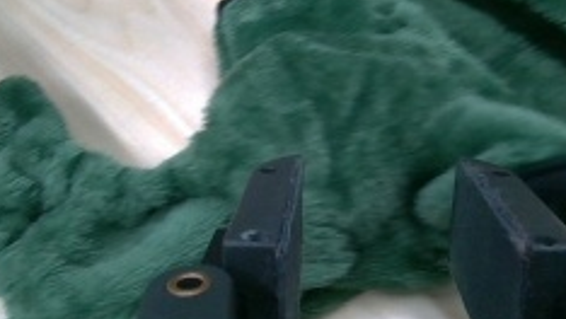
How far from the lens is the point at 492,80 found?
16.7 centimetres

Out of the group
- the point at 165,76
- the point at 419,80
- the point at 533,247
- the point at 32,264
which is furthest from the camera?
the point at 165,76

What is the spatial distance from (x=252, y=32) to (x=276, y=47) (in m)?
0.025

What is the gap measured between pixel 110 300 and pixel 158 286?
0.300ft

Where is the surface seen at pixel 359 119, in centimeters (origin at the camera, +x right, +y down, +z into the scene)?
(2.3, -1.2, 15.4)

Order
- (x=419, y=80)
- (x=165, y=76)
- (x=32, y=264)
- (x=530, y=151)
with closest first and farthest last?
(x=530, y=151), (x=419, y=80), (x=32, y=264), (x=165, y=76)

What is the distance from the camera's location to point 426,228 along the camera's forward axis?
0.150m

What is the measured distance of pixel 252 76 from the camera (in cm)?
17.4

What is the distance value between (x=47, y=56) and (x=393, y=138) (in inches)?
7.29

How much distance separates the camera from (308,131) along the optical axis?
159 millimetres

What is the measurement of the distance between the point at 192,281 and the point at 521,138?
0.089 m

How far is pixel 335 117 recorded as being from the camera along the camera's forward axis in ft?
0.520

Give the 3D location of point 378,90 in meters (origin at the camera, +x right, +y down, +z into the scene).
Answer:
(0.029, -0.020, 0.154)

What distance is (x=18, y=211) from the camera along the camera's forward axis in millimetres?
180

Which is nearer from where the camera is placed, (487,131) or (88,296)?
(487,131)

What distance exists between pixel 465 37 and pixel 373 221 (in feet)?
0.314

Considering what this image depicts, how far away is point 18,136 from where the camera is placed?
19.0cm

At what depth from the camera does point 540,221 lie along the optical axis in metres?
0.075

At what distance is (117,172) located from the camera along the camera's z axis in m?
0.179

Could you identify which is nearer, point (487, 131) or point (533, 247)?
point (533, 247)

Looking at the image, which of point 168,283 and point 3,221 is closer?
point 168,283

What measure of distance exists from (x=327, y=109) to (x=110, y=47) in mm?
138

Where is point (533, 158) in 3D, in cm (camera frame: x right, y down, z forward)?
(5.8, 0.0, 11.8)
